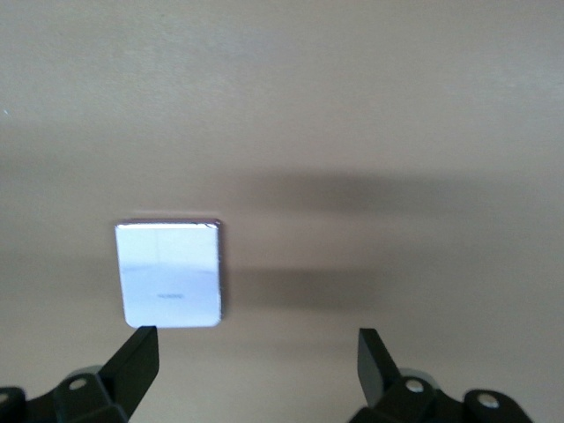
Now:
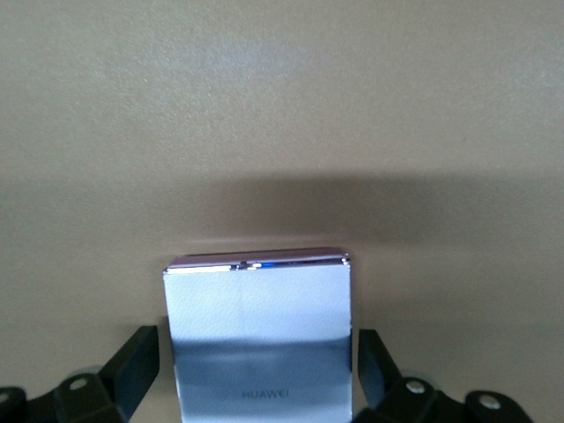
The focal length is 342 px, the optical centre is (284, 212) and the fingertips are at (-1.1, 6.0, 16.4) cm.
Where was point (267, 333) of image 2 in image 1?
[171, 261]
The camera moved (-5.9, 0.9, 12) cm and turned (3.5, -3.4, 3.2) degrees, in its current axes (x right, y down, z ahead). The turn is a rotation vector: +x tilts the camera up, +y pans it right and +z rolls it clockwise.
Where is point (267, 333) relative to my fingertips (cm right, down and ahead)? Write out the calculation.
Match in image 1: (171, 261)
Lens distortion: small
Corrected for the turn = (171, 261) rotated by (-3.5, 3.4, -3.2) degrees = (195, 287)
Shift in x = 195 - 267 = -72 px
Pixels from centre = 195 - 284 = -89 px
Depth = (focal length * move right - pixels from centre * move ahead) / shift = (342 * (-5.9) - (-89) * 12) / (-72) = (-2017.8 - (-1068)) / (-72) = -949.8 / (-72) = 13.2 cm
Right of the camera = (x - centre x) * depth / focal length = (267 - 284) * 13.2 / 342 = -0.7 cm
Down from the camera = (y - centre y) * depth / focal length = (333 - 212) * 13.2 / 342 = 4.7 cm
Offset = (right, down, depth) - fingertips = (-0.7, 4.7, 13.2) - (-1.1, 6.0, 16.4) = (0.4, -1.3, -3.2) cm
Between the fingers? maybe
